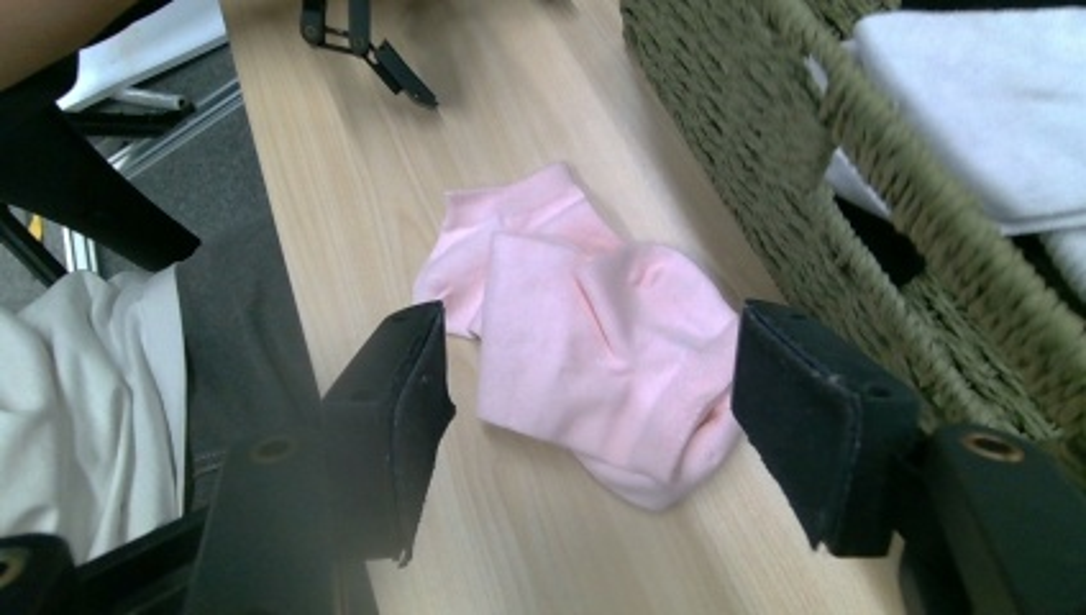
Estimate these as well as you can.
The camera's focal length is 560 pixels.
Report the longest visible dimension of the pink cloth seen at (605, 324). My estimate is 6.3 inches.
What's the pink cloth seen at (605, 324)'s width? roughly 3.9 inches
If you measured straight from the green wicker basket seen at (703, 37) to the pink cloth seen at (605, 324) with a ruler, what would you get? ~4.4 inches
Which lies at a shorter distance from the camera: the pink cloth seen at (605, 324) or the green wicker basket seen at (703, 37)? It's the green wicker basket.
